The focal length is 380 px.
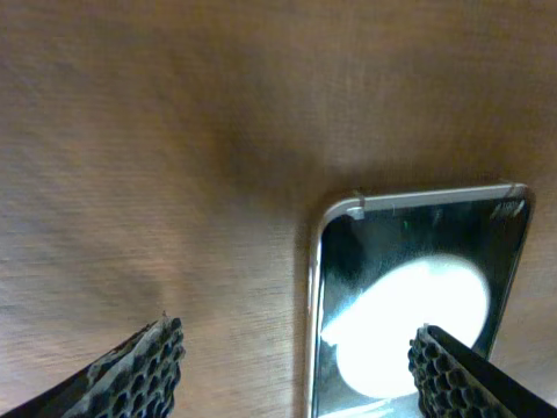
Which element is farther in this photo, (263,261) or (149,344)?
(263,261)

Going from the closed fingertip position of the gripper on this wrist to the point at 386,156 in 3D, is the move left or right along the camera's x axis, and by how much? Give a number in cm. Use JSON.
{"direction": "right", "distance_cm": 2.4}

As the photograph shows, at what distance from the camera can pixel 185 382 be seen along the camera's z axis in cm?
11.3

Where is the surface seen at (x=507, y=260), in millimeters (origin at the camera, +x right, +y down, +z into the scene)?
(76, 17, 120)

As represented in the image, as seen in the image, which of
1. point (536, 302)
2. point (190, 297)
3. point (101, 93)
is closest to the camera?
point (101, 93)

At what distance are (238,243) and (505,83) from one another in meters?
0.09

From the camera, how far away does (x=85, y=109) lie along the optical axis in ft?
0.27

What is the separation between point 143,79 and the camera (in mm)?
82

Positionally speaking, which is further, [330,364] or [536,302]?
[536,302]

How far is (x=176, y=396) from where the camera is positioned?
114mm

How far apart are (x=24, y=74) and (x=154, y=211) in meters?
0.04

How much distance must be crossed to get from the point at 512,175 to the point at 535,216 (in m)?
0.02

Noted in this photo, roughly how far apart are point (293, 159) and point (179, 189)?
0.03m

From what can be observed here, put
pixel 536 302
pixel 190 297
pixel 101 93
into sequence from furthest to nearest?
pixel 536 302, pixel 190 297, pixel 101 93

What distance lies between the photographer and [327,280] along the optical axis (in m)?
0.11

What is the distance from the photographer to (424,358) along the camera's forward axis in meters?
0.09

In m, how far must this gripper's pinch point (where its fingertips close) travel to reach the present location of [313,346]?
0.02

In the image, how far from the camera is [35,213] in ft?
0.28

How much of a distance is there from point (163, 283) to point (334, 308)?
4.8 cm

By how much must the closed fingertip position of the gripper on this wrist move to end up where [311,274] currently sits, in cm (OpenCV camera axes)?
(0.4, -1.5, 1.5)

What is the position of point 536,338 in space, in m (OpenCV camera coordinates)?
(0.110, 0.055, 0.152)

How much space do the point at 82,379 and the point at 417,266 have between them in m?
0.09

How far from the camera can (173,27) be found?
0.08 meters

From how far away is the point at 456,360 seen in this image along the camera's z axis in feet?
0.25

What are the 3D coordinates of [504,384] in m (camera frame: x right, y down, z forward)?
(0.041, 0.032, 0.064)

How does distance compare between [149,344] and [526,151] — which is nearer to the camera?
[149,344]

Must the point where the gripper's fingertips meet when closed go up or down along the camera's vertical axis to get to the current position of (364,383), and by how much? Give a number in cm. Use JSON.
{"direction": "down", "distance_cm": 2.5}
